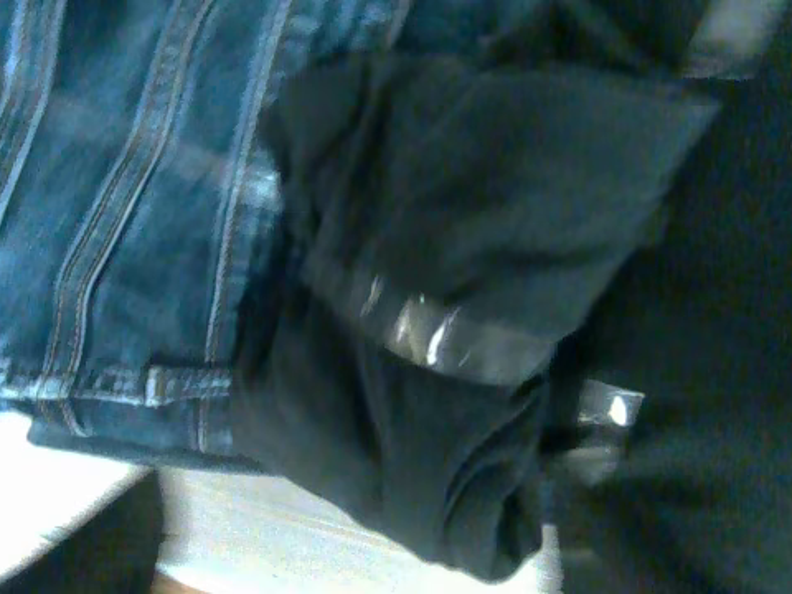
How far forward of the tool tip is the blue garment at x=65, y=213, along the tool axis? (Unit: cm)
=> 11
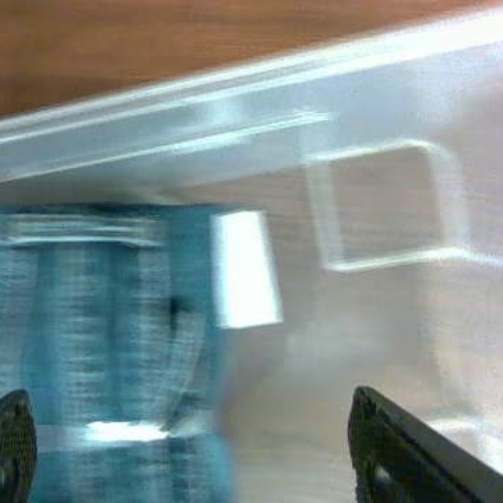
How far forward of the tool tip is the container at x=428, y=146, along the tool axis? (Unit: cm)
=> 20
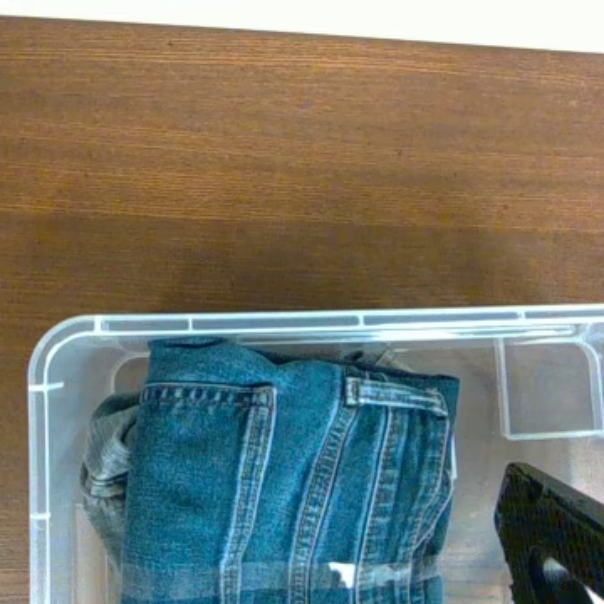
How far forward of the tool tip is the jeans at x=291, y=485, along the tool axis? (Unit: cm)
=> 14
